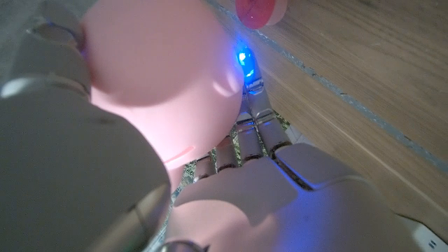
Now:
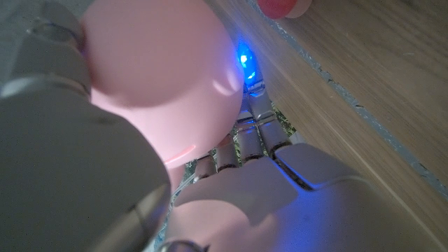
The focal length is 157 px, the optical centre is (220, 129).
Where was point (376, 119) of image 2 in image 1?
[360, 103]
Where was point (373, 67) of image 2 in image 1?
[349, 58]
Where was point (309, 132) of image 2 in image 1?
[303, 124]
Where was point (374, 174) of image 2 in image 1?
[367, 152]
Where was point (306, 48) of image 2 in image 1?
[288, 49]
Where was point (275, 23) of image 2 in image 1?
[256, 30]
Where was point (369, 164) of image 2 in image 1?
[361, 144]
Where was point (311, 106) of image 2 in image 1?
[301, 99]
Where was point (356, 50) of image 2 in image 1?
[332, 45]
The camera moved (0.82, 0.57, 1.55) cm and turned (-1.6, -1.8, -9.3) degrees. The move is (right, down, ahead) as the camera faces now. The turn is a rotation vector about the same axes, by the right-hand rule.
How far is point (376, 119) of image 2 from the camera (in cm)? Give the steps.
In image 1: (360, 103)
Lens distortion: small
With the camera's turn undone = (360, 103) rotated by (1.6, 1.8, 9.3) degrees = (372, 122)
Disparity in x = 372 − 376 = -4 px, too small to triangulate
Estimated depth ≈ 24.3 cm
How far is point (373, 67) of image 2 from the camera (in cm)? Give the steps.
In image 1: (349, 58)
Lens distortion: small, but non-square pixels can throw off triangulation
Estimated depth ≈ 20.3 cm
